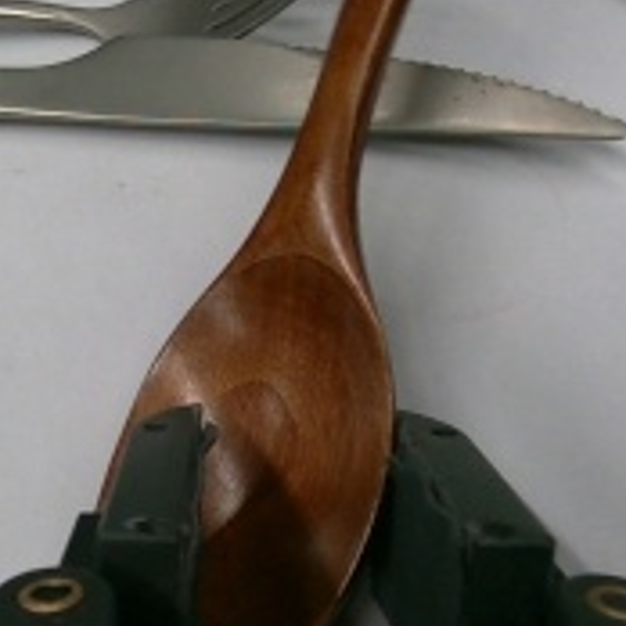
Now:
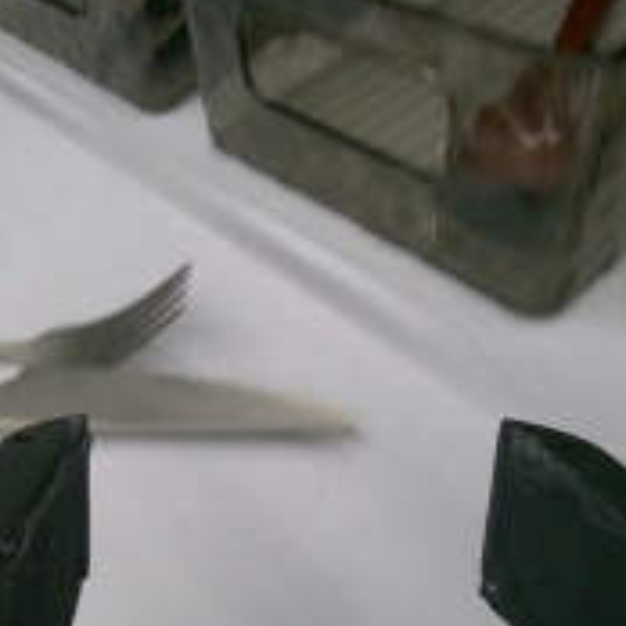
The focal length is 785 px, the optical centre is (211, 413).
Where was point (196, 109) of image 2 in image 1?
out of view
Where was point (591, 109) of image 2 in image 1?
out of view
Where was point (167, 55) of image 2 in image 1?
out of view
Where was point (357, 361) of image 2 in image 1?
[612, 46]
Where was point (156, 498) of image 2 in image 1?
hidden
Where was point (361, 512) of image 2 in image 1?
out of view
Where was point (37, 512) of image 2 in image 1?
on the gripper
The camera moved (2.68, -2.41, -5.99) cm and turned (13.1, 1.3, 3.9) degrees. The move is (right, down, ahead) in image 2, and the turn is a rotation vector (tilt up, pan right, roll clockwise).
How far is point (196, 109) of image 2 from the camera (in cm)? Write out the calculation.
Match in image 1: out of view, so can't triangulate
Depth by eye: about 31.7 cm
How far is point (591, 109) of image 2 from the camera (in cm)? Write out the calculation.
Match in image 1: out of view, so can't triangulate
Depth by eye: about 16.9 cm
